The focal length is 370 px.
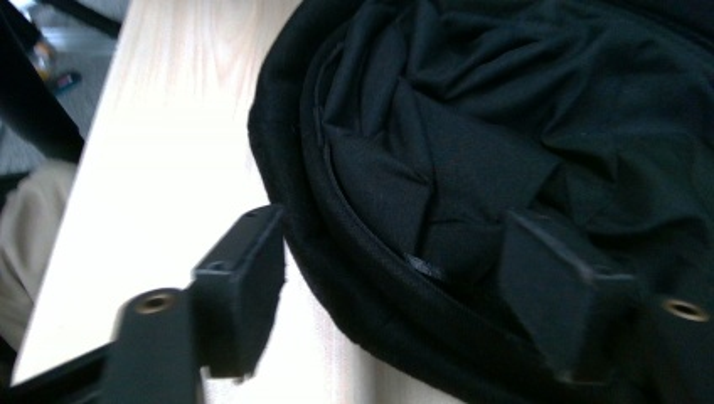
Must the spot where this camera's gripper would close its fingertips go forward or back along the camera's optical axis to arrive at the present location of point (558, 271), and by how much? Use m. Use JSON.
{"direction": "back", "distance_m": 0.042}

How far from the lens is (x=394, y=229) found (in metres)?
0.100

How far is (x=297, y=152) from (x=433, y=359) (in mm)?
80

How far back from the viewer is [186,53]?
0.728 ft

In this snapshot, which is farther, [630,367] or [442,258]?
[442,258]

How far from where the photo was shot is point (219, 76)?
0.214 meters

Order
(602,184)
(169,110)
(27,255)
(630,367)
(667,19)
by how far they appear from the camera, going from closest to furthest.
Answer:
1. (630,367)
2. (602,184)
3. (667,19)
4. (169,110)
5. (27,255)

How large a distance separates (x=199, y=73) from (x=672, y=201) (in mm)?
232

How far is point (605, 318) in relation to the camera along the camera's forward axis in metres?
0.063

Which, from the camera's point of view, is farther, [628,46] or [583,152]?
[628,46]

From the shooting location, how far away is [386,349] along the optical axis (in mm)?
99

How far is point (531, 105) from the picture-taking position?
156mm

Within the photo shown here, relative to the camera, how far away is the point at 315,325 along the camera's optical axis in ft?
0.515

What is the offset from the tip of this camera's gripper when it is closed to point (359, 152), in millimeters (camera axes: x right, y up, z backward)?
(-8, 22, -2)

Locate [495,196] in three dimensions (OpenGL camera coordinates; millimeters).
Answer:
(41, 2, -107)

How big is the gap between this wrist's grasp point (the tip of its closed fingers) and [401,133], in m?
0.037

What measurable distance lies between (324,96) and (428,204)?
6.6 cm

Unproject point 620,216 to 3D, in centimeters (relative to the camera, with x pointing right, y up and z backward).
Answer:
(9.3, -0.5, -12.8)

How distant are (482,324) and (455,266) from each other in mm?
16

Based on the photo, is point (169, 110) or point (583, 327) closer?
point (583, 327)

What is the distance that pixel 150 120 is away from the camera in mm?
202

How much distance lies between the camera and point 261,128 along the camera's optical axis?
0.437ft

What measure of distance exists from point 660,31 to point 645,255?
114 millimetres

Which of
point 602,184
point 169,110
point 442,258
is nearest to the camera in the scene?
point 442,258

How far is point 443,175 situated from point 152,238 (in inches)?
5.51

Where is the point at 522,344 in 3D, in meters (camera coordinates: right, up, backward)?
(0.041, -0.035, -0.090)

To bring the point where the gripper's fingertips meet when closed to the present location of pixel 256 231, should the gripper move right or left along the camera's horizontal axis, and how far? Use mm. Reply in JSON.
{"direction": "left", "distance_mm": 31}
